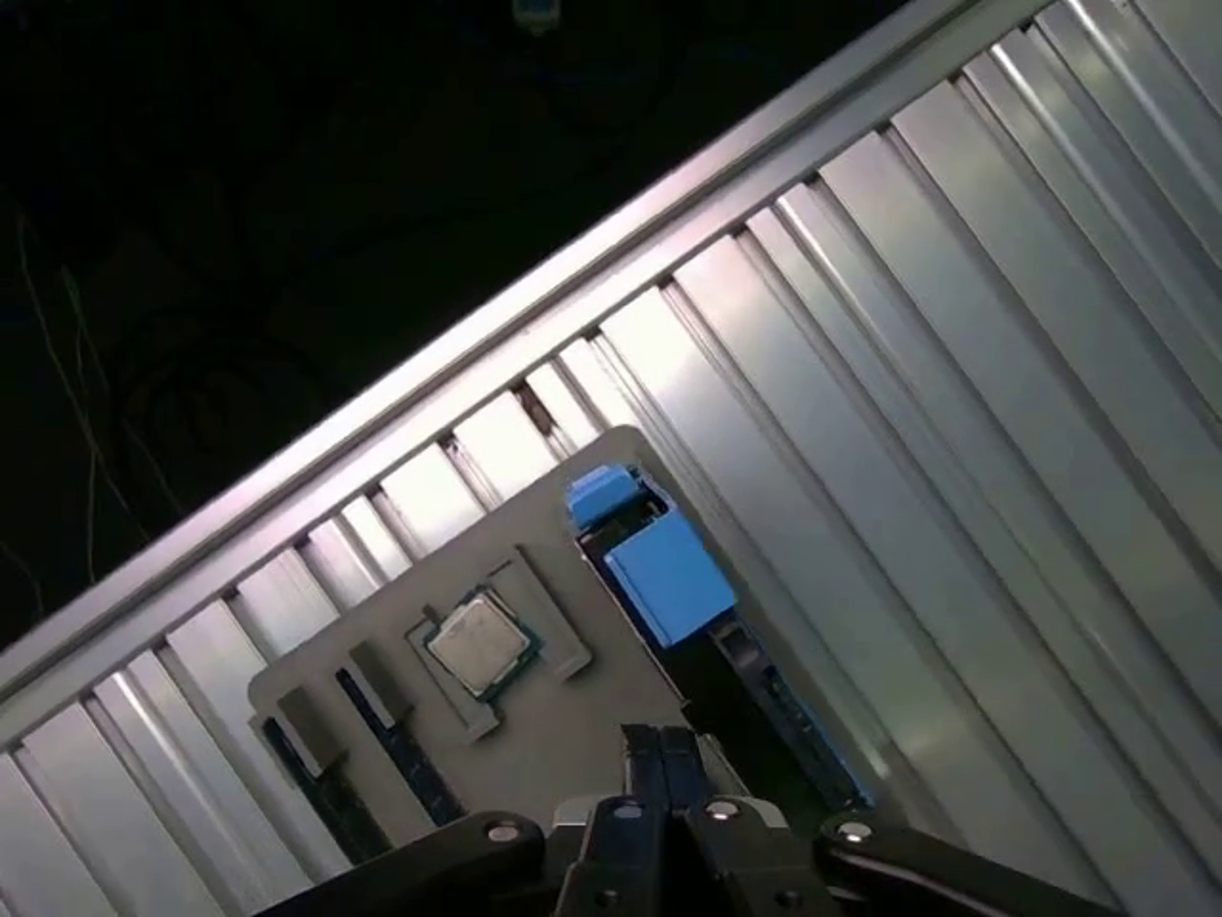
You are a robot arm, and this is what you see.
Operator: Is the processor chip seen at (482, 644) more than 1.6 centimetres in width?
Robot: yes
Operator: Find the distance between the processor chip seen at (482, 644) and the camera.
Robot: 31.1 centimetres
